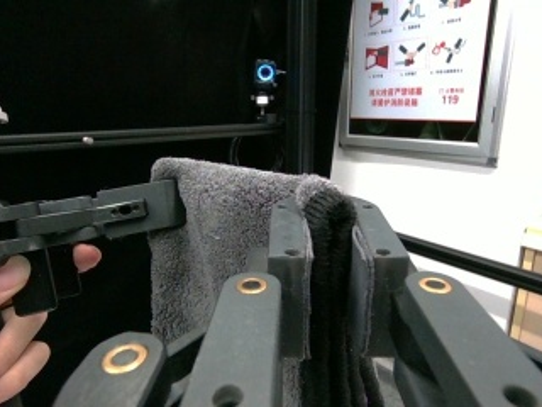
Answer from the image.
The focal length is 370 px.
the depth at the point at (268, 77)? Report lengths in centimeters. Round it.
Roughly 132 cm.
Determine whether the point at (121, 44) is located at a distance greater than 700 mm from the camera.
Yes
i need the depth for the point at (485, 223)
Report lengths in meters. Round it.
The point at (485, 223) sits about 1.18 m away.
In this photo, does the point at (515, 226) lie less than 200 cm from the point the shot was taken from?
Yes
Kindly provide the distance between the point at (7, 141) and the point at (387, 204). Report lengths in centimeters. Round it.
123 cm or so.
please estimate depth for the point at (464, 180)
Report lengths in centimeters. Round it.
About 121 cm.
